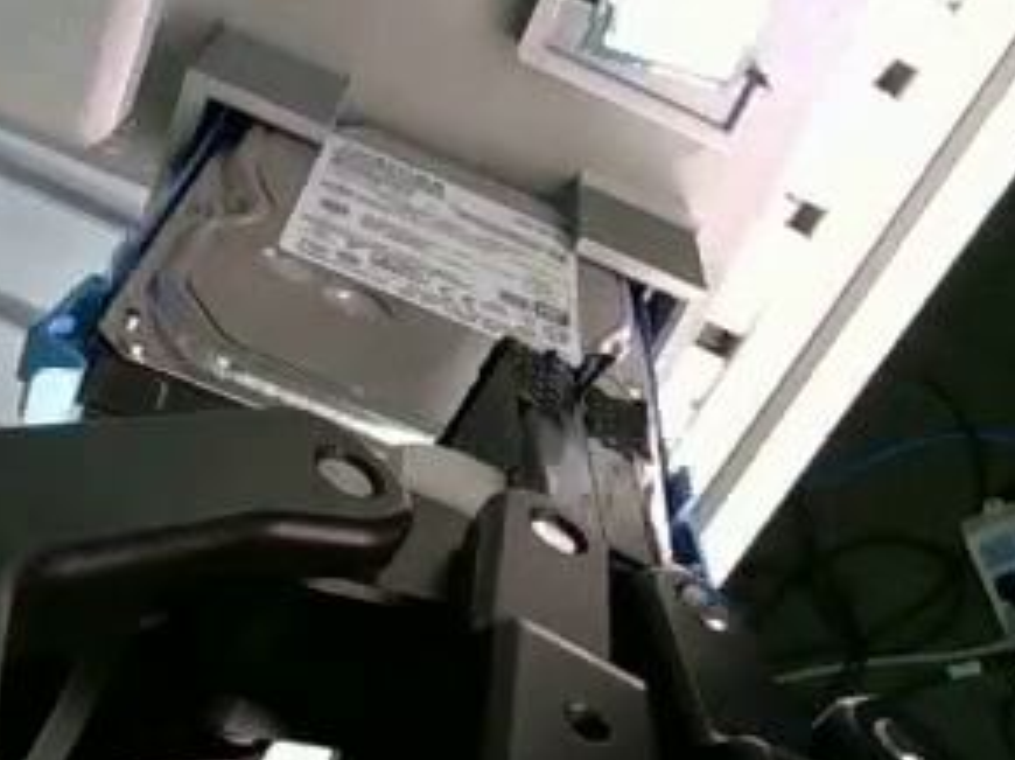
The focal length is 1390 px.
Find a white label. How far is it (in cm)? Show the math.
Location: (488, 267)
Endpoints: (305, 190), (576, 304)
Size in the image = √((576 − 305)² + (304 − 190)²) = 294 px
Actual size ≈ 6.0 cm
Distance = focal length × actual size ÷ size in the image = 1390 × 6.0 ÷ 294 = 28.4 cm
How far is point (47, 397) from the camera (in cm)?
20.6
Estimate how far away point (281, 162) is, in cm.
28.8
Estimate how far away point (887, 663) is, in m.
1.406
